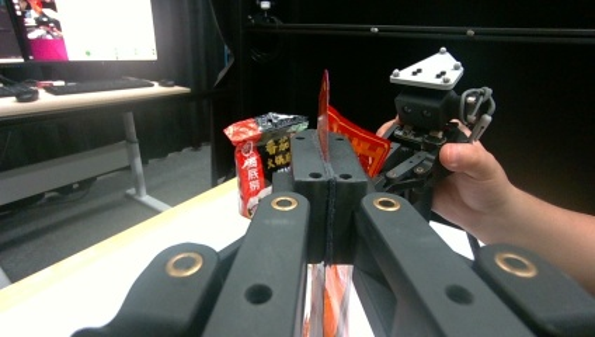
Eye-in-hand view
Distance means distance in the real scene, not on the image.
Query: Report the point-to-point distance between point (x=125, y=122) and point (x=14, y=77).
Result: ~0.51m
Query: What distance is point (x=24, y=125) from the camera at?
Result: I'd estimate 0.95m.
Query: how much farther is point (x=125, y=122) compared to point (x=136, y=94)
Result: About 0.41m.
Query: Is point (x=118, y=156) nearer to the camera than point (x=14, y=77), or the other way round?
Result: Going with point (x=14, y=77).
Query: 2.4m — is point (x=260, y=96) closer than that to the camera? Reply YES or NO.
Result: YES.
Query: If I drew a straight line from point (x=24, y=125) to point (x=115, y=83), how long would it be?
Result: Looks like 0.61m.
